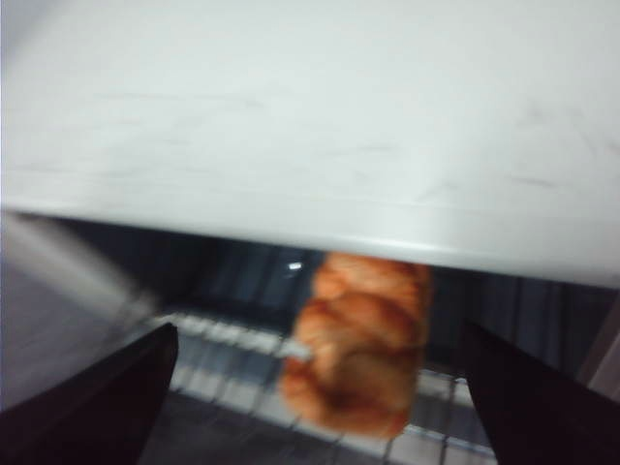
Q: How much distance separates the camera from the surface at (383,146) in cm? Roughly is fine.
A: 12
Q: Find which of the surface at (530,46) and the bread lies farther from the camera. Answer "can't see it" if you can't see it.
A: bread
